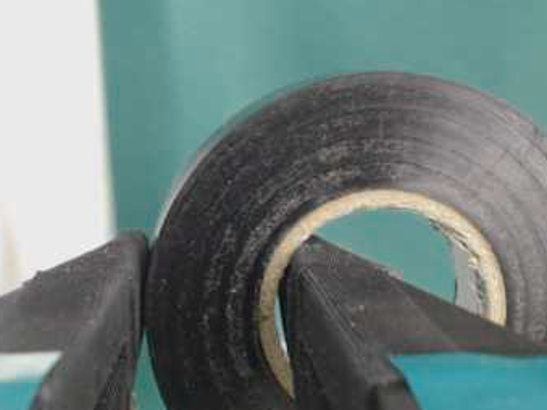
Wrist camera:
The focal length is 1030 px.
the spot at pixel [291, 165] depth (from camera)	13.9 cm
straight-line distance the spot at pixel [407, 339] to the spot at pixel [187, 79]	17.2 cm
deeper of the spot at pixel [446, 215] and the spot at pixel [213, 79]	the spot at pixel [213, 79]
the spot at pixel [407, 339]-to-spot at pixel [129, 313] depth gap	3.2 cm
distance camera to the spot at pixel [187, 79]	26.1 cm
the spot at pixel [520, 367] distance from the spot at pixel [291, 165]	5.7 cm
the spot at pixel [520, 367] camera range	8.9 cm
3D dist the spot at pixel [446, 215] to the spot at pixel [129, 313]	4.5 cm
